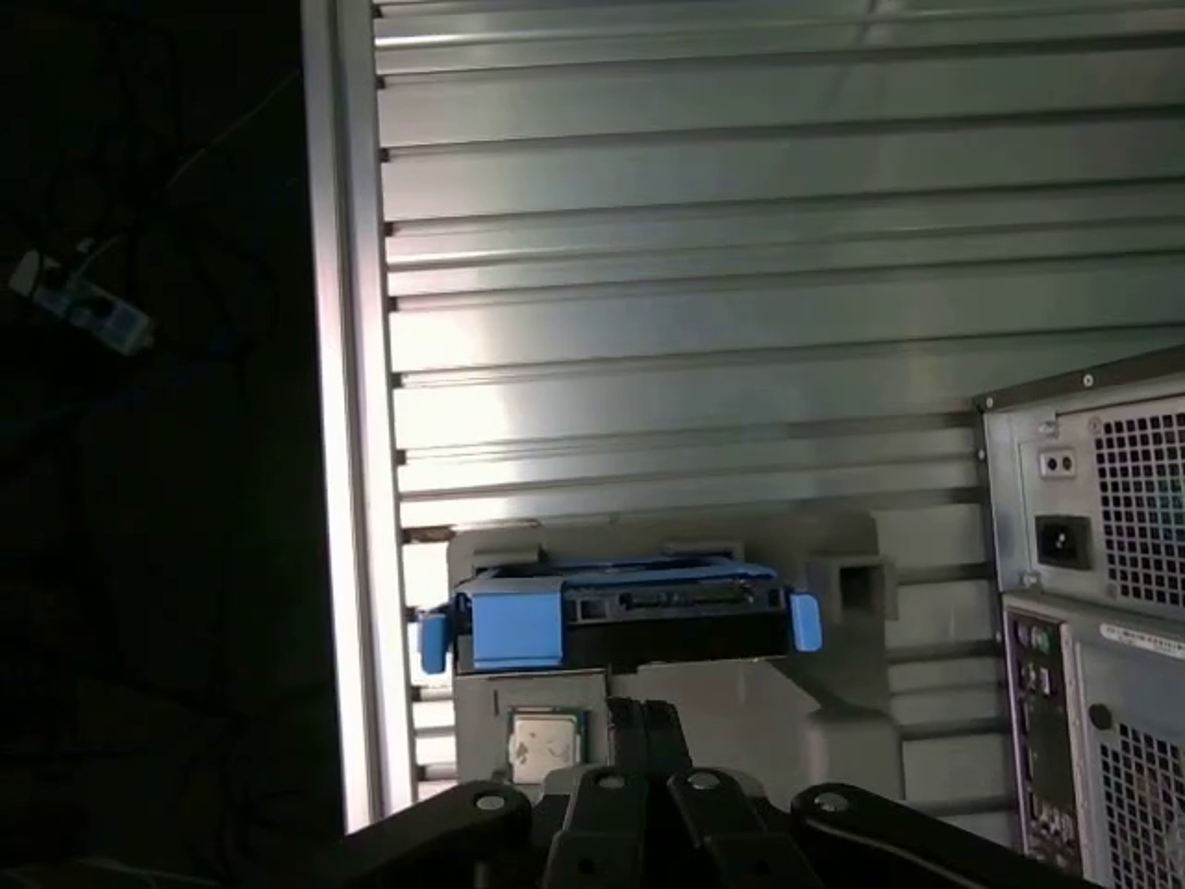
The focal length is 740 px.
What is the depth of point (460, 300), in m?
0.379
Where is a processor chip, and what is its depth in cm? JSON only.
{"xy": [545, 745], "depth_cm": 34.7}
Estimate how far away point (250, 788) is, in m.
1.158
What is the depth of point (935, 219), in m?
0.387
